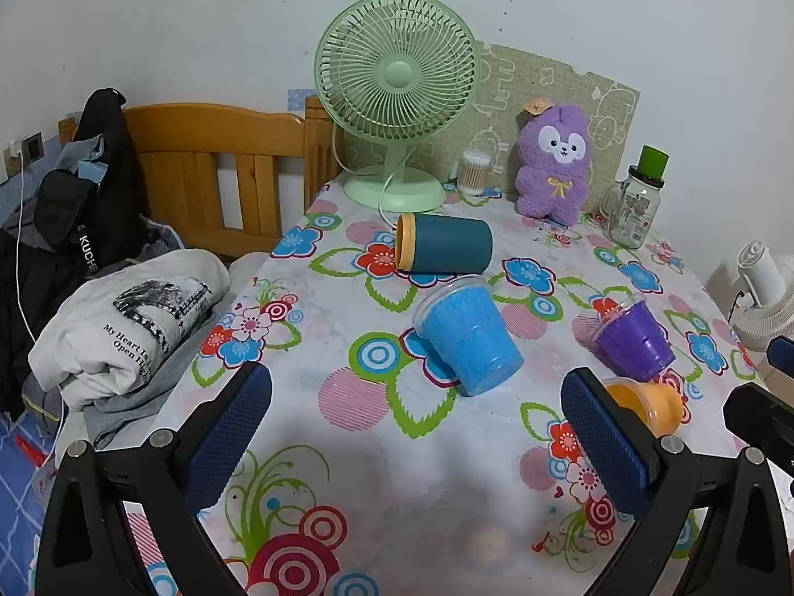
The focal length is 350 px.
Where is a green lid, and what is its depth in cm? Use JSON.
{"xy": [652, 160], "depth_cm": 47.7}
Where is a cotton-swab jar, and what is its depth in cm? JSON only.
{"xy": [475, 163], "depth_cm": 61.2}
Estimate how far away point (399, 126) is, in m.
0.44
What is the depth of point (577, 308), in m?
0.39
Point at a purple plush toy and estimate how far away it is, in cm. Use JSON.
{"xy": [554, 143], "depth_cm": 54.4}
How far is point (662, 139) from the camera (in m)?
0.57
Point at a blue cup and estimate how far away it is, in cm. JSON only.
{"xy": [459, 320], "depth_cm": 27.0}
